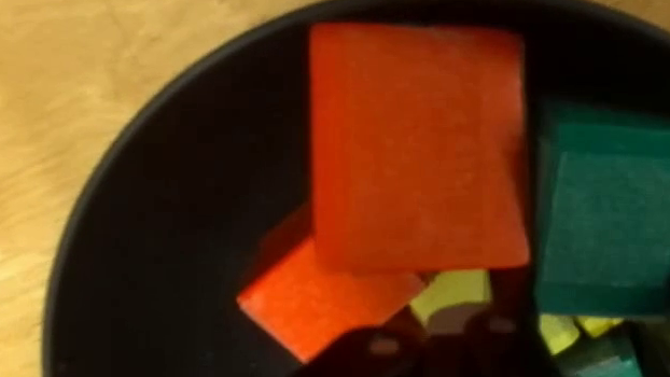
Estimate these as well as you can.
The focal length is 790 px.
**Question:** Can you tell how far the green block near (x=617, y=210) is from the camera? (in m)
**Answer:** 0.146

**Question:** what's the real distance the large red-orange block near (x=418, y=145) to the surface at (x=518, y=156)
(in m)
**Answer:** 0.020

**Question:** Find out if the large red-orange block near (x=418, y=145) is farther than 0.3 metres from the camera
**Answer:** nope

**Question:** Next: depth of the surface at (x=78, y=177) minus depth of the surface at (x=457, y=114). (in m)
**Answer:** 0.082

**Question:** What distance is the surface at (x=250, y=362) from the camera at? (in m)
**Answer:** 0.240

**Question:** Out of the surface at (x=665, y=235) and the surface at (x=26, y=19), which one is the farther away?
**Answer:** surface at (x=26, y=19)

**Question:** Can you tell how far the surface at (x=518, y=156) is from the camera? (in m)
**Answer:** 0.152

